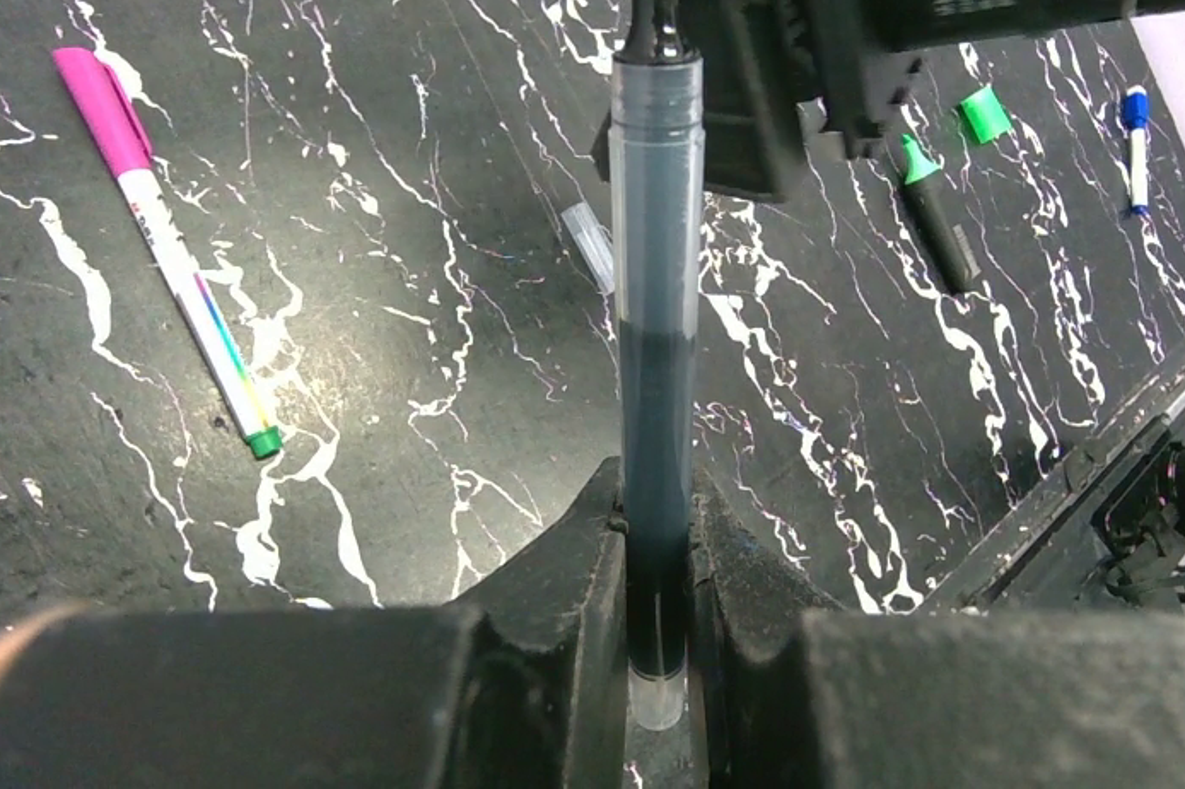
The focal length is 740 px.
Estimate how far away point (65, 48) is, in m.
0.24
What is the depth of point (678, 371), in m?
0.09
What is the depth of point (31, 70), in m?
0.23
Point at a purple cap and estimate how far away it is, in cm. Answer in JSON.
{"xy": [94, 87], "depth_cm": 23.6}
